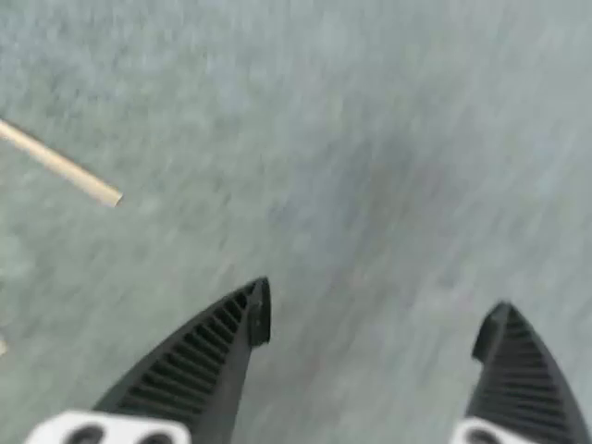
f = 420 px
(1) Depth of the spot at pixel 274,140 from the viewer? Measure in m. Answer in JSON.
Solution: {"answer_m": 0.314}
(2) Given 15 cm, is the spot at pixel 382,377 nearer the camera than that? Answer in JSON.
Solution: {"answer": false}
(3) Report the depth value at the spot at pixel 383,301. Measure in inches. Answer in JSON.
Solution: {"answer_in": 12.7}
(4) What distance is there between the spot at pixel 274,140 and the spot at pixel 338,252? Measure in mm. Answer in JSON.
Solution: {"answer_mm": 97}
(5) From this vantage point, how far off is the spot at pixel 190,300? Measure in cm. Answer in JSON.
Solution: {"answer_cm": 29.0}
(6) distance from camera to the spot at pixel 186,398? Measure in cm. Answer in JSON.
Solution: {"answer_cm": 8.5}
